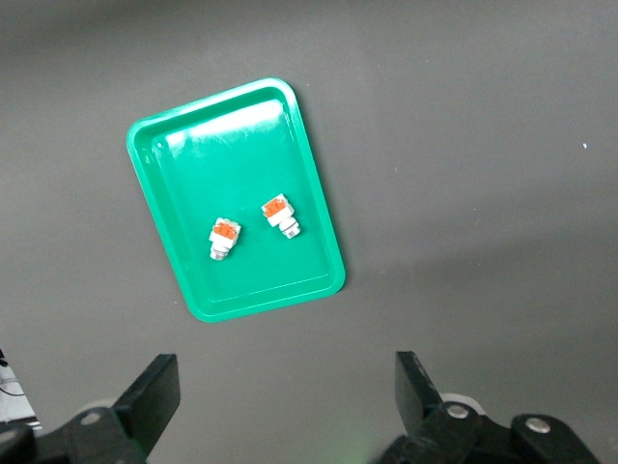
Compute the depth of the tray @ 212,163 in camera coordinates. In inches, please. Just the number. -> 22.8
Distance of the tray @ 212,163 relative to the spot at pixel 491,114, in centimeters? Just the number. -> 41.4
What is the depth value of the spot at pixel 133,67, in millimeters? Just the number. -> 554
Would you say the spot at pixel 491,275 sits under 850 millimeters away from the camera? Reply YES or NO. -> YES
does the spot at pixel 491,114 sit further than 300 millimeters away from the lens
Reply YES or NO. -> YES
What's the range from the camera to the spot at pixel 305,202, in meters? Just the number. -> 0.578
